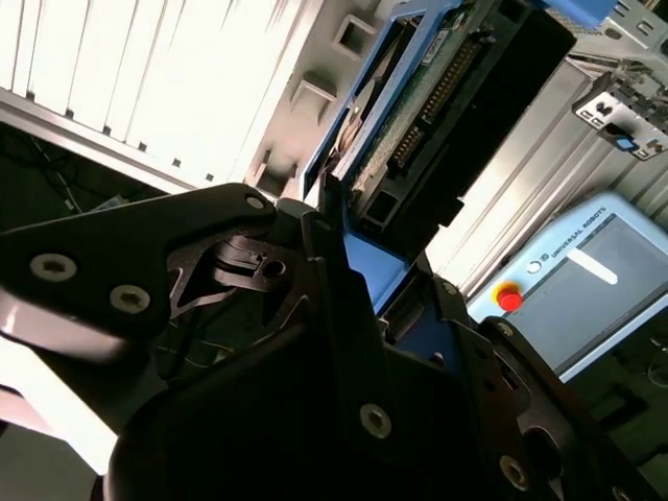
(1) Which has the lower depth value, the held disk @ (419, 114) or the spot at (218, 23)?
Solution: held disk @ (419, 114)
(2) Is the spot at (77, 208) more remote from the camera than the spot at (523, 40)?
Solution: Yes
(3) Depth to the spot at (583, 42), please. Give it in inches.
Solution: 13.1
(4) At what distance from the camera does the spot at (408, 328) appear? Give it in inches.
Solution: 5.0
